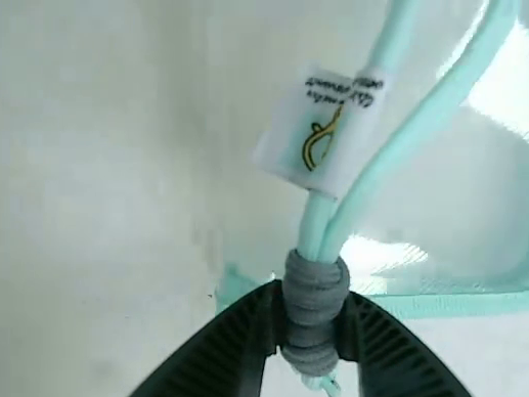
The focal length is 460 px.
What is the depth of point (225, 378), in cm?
9.4
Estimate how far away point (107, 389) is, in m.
0.19
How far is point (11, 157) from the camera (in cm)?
16.3
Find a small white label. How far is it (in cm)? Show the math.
Location: (322, 125)
Endpoints: (297, 184), (346, 76)
Apparent size = sqrt((346 - 297)^2 + (184 - 76)^2) = 119 px
True size: about 3.0 cm
Depth = focal length * true size / apparent size = 460 * 3.0 / 119 = 11.6 cm
